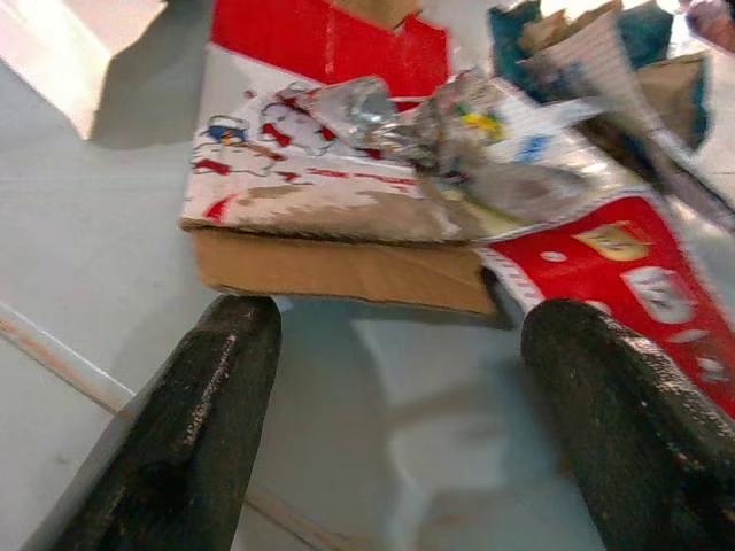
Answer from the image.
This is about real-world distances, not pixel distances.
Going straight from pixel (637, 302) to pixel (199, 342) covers 0.118m.
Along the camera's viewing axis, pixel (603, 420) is 0.072m out.
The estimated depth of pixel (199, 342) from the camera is 0.070m.
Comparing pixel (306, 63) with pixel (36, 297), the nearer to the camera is pixel (36, 297).
